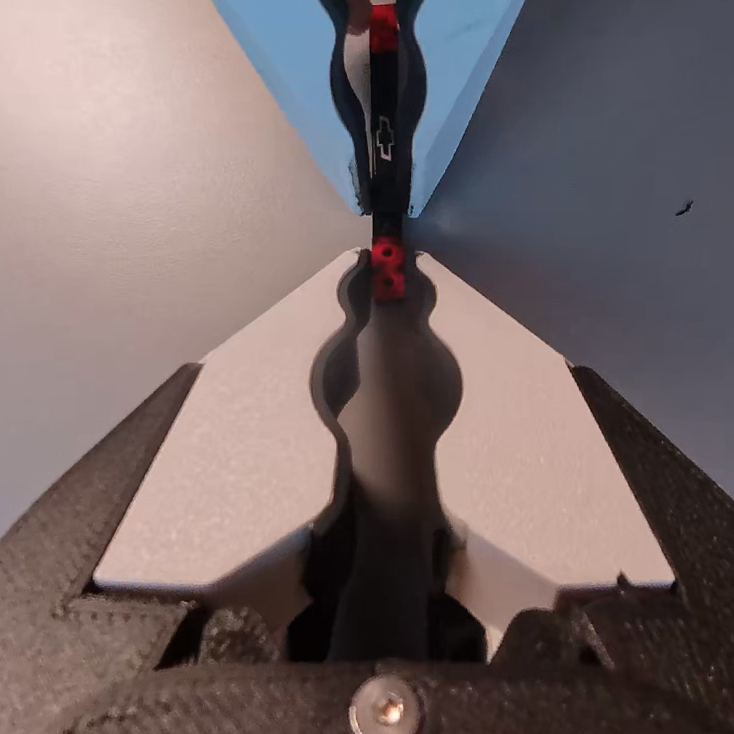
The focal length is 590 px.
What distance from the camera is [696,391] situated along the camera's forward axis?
142 mm

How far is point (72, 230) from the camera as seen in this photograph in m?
0.165

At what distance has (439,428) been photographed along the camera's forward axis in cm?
14.6

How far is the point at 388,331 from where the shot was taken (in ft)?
0.498

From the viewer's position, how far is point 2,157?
0.172 m

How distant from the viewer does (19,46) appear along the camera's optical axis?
0.586 ft

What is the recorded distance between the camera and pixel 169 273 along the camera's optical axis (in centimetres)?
16.0

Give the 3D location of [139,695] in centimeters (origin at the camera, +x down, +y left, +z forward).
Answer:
(2.8, 2.0, 5.5)

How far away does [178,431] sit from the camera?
86mm

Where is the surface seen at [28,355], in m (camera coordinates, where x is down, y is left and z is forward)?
(-0.005, 0.089, 0.159)

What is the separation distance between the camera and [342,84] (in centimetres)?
12.3

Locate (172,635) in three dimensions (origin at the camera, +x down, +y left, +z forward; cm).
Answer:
(2.6, 1.9, 6.3)
